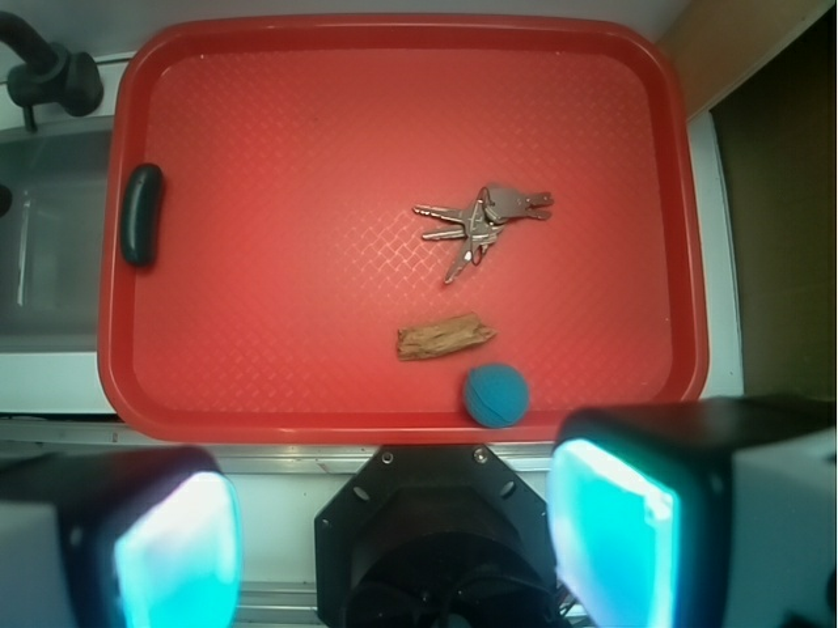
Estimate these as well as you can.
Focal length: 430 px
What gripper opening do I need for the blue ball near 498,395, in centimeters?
I'd put it at 4.0 centimeters.
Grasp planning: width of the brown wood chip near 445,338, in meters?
0.023 meters or so.
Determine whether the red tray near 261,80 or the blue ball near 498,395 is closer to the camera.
The nearer one is the blue ball.
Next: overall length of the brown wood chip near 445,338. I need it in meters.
0.063 meters, roughly.
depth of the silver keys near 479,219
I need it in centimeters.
The depth is 29.9 centimeters.
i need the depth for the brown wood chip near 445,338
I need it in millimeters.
Maybe 288 millimeters.
